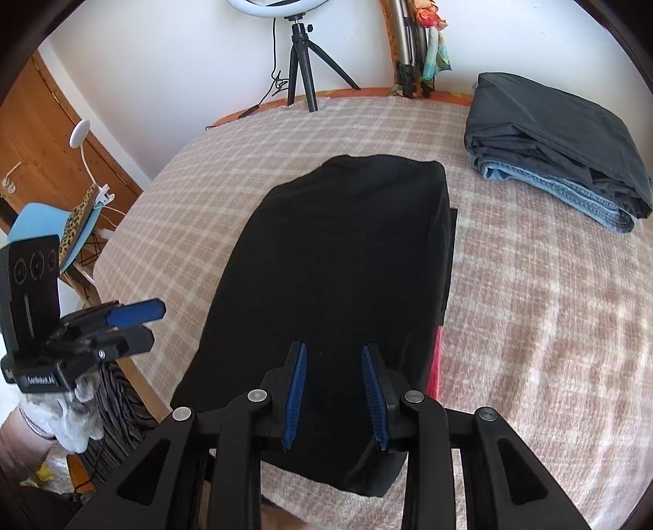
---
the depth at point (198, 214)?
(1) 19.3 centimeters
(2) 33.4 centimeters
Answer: 2
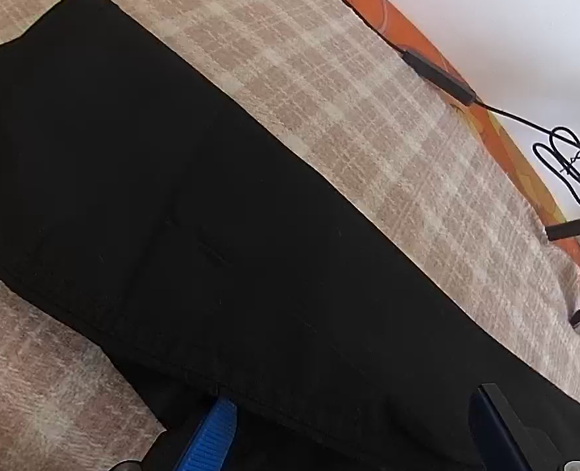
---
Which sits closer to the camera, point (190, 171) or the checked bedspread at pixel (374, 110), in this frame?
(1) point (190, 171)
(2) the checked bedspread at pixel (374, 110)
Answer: 1
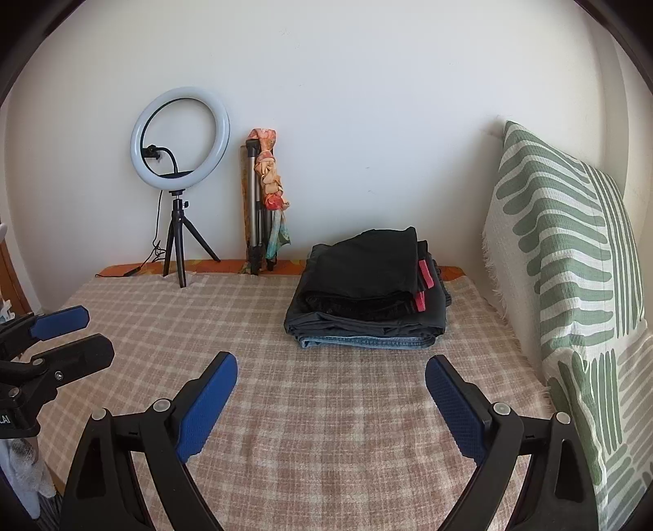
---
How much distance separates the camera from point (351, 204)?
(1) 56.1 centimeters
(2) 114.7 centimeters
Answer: 1
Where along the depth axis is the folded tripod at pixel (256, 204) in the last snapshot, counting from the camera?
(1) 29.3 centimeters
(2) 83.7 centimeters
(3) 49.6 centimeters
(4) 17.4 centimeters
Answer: 3
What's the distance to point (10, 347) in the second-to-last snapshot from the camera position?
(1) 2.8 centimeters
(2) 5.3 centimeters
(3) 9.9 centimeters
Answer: 3
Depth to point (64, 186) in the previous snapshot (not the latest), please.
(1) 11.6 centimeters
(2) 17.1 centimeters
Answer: 1
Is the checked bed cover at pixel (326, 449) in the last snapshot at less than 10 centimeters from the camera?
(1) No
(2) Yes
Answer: 1
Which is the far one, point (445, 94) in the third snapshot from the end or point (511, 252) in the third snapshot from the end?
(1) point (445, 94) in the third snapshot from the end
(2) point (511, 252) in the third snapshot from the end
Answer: 1
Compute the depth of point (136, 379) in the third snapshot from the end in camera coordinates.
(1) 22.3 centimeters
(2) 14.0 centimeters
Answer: 1
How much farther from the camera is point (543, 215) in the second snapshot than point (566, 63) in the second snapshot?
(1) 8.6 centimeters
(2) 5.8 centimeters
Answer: 2
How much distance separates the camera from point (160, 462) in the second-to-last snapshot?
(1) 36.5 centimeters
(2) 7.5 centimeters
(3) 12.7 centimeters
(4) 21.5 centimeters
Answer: 2
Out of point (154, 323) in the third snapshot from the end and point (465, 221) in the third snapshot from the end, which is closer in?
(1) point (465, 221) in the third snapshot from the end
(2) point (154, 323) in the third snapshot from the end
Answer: 1
